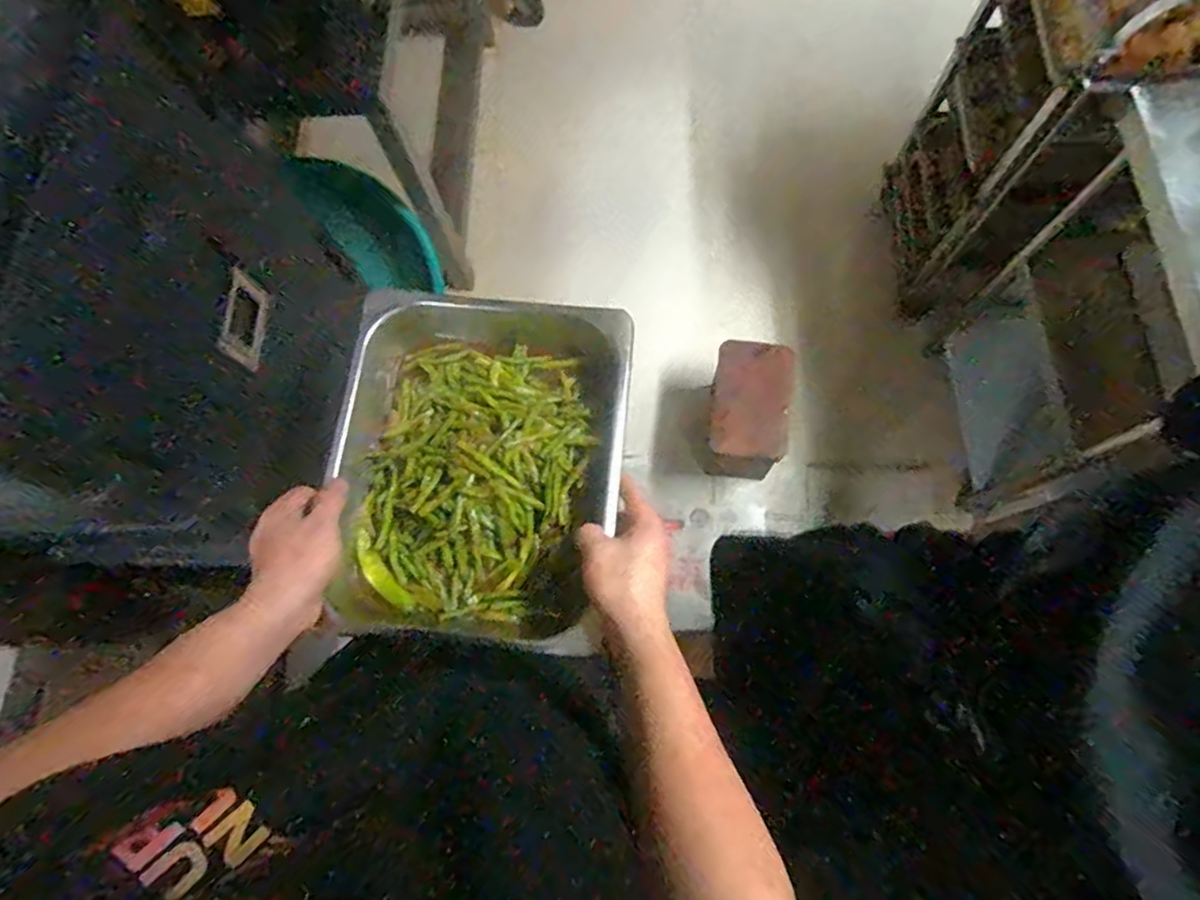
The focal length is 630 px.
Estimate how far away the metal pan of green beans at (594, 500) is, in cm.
60.0
